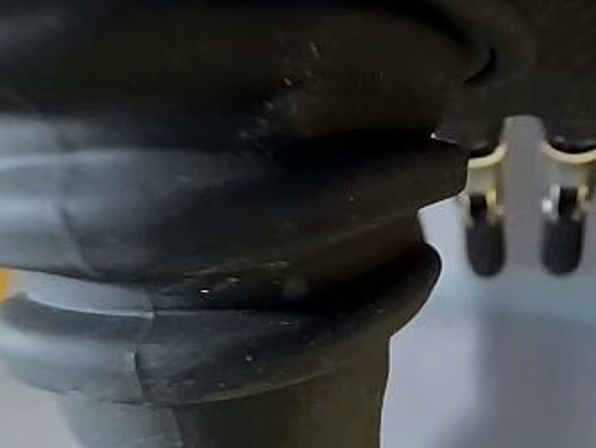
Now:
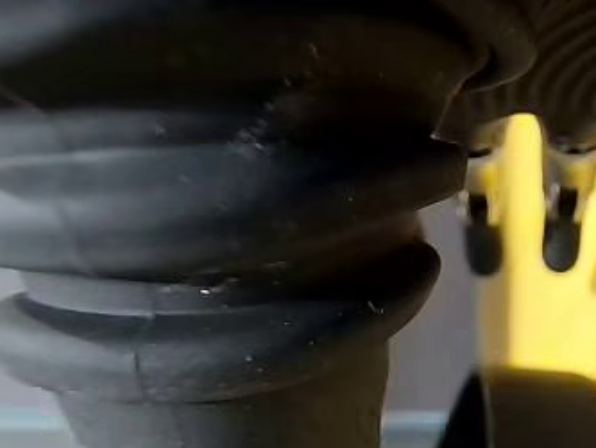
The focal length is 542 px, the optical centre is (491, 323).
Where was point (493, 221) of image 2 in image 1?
on the gripper
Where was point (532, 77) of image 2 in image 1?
on the gripper
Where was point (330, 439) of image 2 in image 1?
on the gripper
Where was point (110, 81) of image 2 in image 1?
on the gripper
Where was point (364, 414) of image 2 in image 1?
on the gripper
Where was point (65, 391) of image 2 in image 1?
on the gripper
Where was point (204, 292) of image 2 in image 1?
on the gripper
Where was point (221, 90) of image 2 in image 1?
on the gripper
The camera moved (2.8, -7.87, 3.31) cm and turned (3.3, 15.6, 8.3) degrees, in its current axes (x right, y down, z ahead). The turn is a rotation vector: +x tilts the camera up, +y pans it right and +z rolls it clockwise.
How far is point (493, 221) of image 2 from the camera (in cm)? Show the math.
In image 1: it moves with the camera, so can't triangulate
Depth ≈ 15.4 cm
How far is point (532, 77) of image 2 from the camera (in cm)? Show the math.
In image 1: it moves with the camera, so can't triangulate
Depth ≈ 8.5 cm
